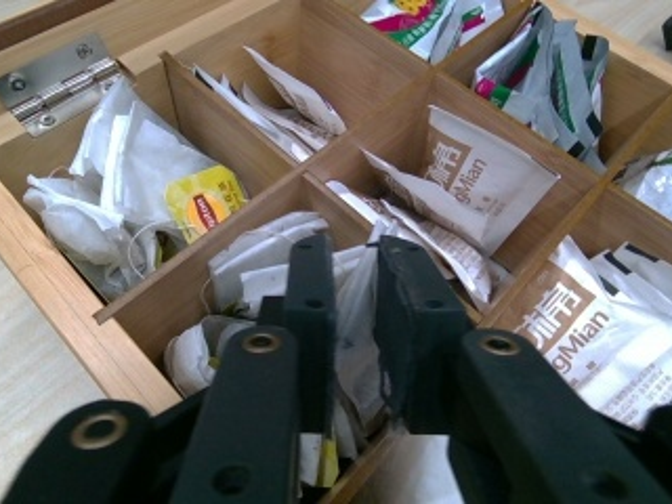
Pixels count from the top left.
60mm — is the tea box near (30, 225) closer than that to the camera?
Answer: no
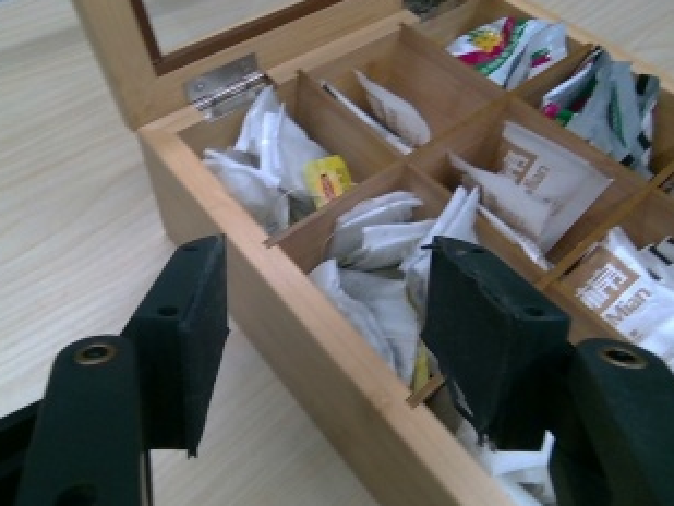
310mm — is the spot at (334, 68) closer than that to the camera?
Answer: yes
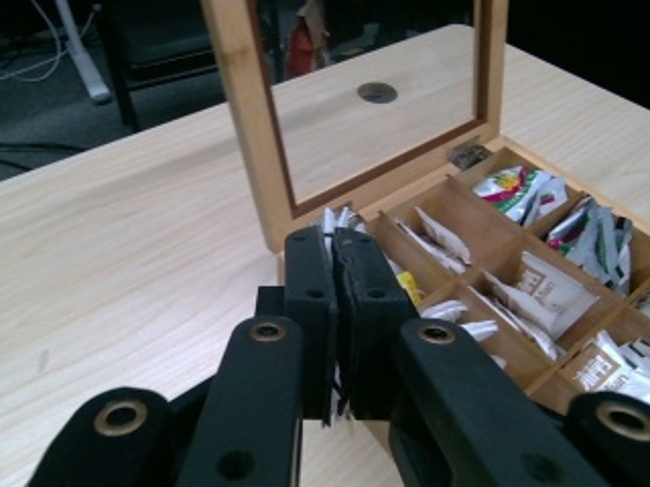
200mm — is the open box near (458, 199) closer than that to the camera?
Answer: no
